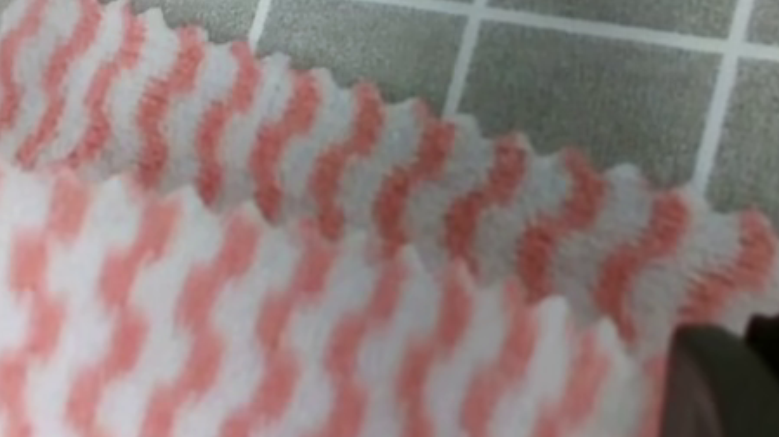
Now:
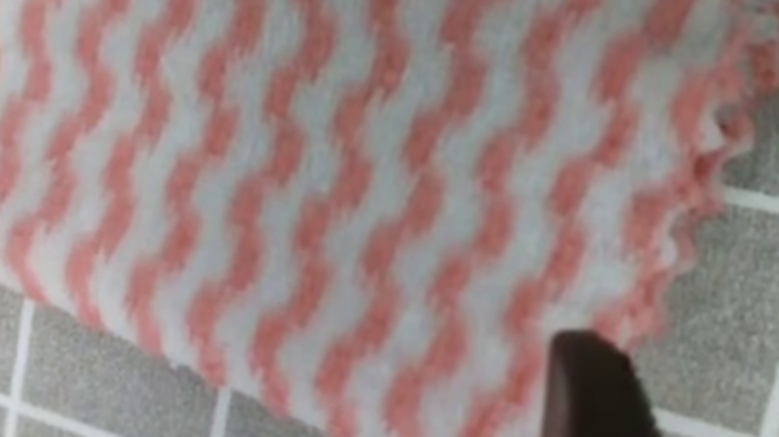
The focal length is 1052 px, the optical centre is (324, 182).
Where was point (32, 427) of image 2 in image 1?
out of view
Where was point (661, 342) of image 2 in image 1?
out of view
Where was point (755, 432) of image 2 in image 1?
out of view
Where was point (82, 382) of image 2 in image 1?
out of view
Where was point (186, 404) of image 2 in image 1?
out of view
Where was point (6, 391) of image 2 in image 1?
out of view
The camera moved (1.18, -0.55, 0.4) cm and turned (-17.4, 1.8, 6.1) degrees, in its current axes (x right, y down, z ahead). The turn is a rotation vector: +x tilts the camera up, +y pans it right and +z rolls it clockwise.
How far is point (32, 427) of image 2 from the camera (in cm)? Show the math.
Same point in image 1: out of view, so can't triangulate
Estimated depth ≈ 22.9 cm
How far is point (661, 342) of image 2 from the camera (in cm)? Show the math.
Same point in image 1: out of view, so can't triangulate
Estimated depth ≈ 17.7 cm
